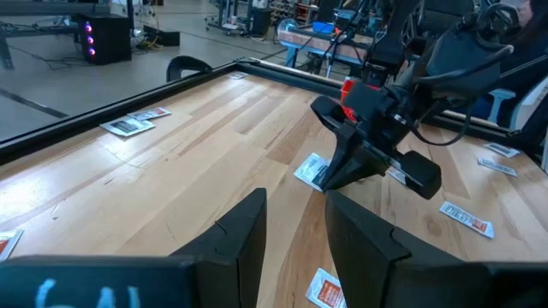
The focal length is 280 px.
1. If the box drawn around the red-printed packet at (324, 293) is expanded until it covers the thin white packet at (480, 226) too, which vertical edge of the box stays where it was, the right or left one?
Left.
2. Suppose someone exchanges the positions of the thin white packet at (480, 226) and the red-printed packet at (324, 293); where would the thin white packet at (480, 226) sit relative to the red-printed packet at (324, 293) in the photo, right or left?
Left.
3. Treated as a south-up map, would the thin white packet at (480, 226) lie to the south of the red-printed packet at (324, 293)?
Yes.
